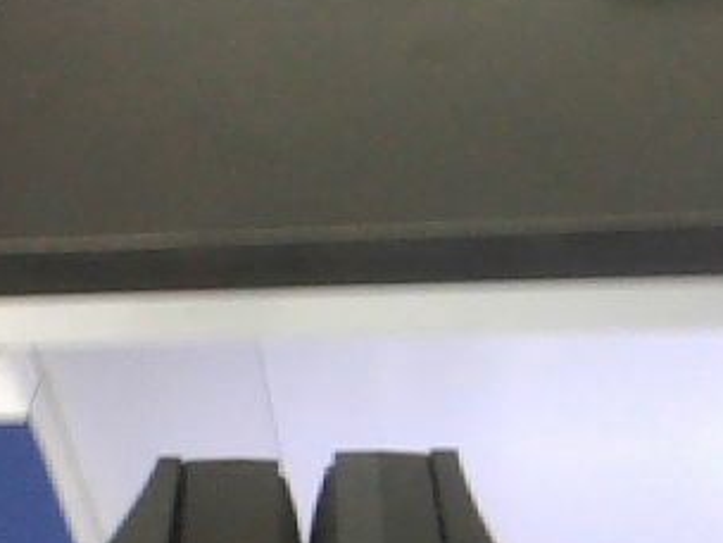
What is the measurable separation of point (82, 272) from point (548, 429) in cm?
65.3

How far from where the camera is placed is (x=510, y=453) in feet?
3.346

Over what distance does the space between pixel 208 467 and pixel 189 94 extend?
1.188 feet

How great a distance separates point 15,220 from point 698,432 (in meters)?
0.708

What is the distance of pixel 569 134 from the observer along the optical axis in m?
0.411

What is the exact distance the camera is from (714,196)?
0.376 meters

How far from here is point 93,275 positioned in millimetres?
404

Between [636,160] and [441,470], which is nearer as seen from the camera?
[441,470]

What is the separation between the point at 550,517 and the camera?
1.069 m

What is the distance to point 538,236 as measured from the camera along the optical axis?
37.6cm

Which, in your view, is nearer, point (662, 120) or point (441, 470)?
point (441, 470)

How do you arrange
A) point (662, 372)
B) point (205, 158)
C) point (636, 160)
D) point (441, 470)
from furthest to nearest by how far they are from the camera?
point (662, 372) > point (205, 158) > point (636, 160) > point (441, 470)

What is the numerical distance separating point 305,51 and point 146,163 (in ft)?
0.303

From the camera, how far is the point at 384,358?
884 millimetres

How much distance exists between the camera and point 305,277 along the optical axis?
1.300 feet

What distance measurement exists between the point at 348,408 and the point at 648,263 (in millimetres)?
502

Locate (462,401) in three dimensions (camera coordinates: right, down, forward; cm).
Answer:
(8.3, 10.7, 98.0)

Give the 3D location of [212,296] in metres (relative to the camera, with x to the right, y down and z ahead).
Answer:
(-0.052, 0.009, 0.406)

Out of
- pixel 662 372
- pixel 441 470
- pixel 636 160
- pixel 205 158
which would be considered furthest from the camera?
pixel 662 372

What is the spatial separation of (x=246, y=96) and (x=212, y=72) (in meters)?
0.026

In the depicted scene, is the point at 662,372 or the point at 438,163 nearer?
the point at 438,163

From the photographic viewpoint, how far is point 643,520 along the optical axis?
1067 mm

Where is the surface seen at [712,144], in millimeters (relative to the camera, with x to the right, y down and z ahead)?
(116, -43, 397)
